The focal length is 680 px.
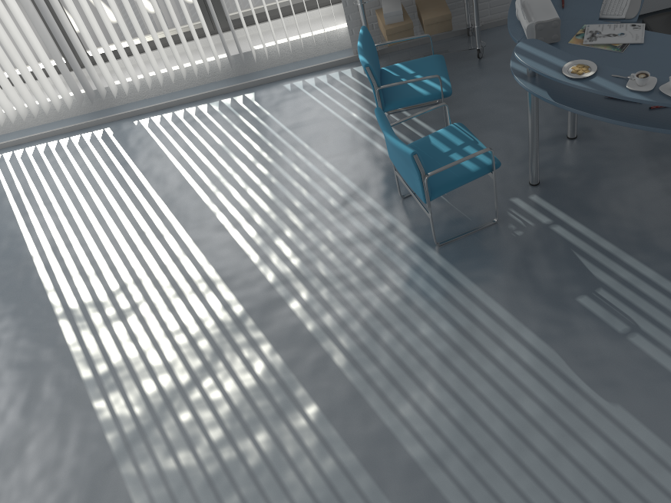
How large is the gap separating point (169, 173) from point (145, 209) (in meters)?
0.38

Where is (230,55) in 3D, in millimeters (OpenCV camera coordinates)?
(-861, -1609, 5613)

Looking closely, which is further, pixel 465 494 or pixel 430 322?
pixel 430 322

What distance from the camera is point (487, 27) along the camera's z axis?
5.42 metres

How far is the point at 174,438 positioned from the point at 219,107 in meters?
2.97

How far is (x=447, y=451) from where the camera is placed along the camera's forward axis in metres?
3.03

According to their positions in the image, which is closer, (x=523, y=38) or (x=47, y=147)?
(x=523, y=38)

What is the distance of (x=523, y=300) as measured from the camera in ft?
11.5

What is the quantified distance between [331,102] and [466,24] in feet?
3.75

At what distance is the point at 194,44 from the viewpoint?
5866 millimetres

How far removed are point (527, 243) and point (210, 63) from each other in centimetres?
322

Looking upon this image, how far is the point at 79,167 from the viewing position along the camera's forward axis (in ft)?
17.5

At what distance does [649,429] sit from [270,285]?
2.12 meters

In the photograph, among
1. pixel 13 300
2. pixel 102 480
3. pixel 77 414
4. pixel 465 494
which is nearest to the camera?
pixel 465 494

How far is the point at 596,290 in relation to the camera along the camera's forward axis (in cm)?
345

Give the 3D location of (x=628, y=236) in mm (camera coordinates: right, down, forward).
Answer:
(1578, -79, 3647)

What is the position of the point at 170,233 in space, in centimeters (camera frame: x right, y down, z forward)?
(-110, -12, 453)

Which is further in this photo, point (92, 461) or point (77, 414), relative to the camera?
point (77, 414)

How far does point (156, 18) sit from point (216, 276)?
9.14ft

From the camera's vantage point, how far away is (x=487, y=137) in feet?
14.7

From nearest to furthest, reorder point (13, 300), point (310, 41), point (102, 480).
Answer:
point (102, 480) < point (13, 300) < point (310, 41)

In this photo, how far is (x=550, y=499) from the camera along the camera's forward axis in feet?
9.14

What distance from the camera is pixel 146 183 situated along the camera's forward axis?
16.3ft
